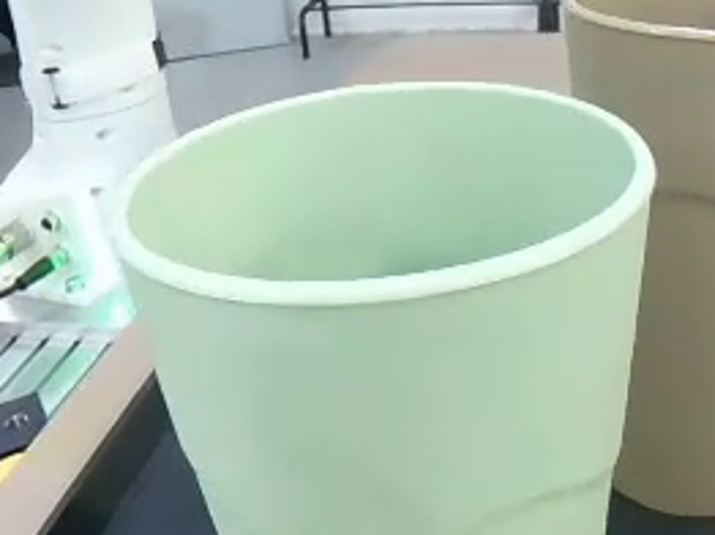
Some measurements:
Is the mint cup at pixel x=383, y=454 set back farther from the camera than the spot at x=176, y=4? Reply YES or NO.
NO

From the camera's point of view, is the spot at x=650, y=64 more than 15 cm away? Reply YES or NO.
YES

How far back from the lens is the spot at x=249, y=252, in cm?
Roughly 19.0 cm.

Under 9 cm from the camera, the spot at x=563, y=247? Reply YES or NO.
NO

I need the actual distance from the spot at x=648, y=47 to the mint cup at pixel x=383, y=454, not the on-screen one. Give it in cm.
They're about 13.6 cm apart.

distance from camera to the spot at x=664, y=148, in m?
The depth is 0.233 m.

